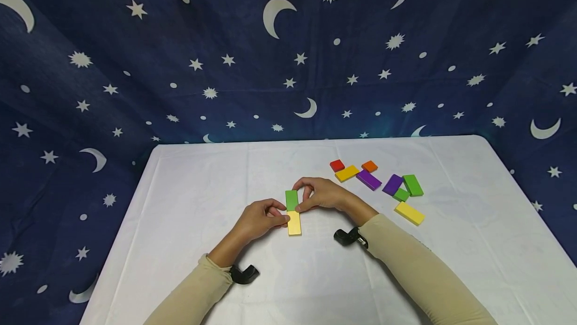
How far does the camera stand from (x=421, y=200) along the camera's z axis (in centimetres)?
54.8

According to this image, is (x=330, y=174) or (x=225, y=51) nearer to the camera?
(x=225, y=51)

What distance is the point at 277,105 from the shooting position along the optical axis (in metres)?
0.558

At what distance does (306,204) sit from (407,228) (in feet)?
0.791

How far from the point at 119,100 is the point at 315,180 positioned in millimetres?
523

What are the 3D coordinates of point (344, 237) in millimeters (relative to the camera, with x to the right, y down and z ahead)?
(120, 179, 474)

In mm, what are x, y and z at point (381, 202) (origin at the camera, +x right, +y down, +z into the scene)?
(231, 110, 551)

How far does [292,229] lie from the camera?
0.500 m

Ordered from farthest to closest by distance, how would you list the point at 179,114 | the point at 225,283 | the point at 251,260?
the point at 179,114, the point at 251,260, the point at 225,283

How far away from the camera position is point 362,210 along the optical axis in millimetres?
445

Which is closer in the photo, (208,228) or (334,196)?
(334,196)

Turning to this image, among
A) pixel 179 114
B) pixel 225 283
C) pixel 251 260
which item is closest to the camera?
pixel 225 283

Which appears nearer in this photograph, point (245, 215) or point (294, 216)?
point (245, 215)

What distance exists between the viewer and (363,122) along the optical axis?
0.624m

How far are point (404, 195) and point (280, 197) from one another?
1.005ft

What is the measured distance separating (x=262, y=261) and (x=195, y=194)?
259mm

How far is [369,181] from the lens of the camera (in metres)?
0.576

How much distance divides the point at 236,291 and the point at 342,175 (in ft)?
1.263

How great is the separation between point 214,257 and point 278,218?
0.153m

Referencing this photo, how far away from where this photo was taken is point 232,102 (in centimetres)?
54.9

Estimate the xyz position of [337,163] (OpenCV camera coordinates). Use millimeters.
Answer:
(135, 4, 611)

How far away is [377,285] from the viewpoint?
1.472 ft

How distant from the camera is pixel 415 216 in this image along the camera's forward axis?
523 millimetres
